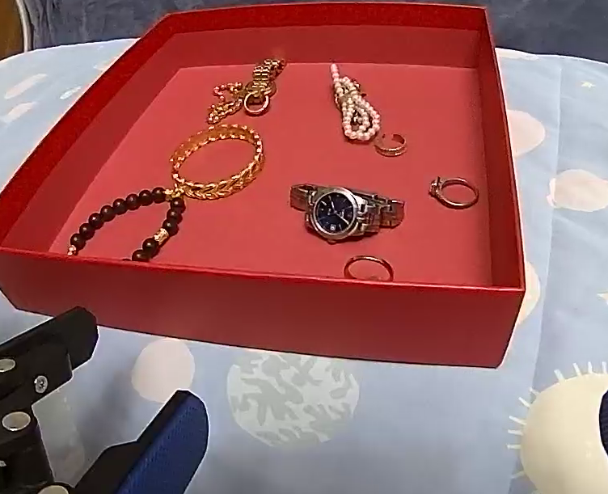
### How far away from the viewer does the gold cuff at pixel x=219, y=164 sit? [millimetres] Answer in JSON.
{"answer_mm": 283}

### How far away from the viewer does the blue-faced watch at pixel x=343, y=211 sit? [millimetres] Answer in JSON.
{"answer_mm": 223}

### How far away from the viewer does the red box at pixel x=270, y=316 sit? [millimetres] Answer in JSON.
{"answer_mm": 176}

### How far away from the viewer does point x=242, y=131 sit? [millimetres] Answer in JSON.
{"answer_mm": 291}

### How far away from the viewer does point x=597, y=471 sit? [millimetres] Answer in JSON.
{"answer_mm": 138}

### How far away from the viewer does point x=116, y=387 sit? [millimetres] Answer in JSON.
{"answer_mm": 195}

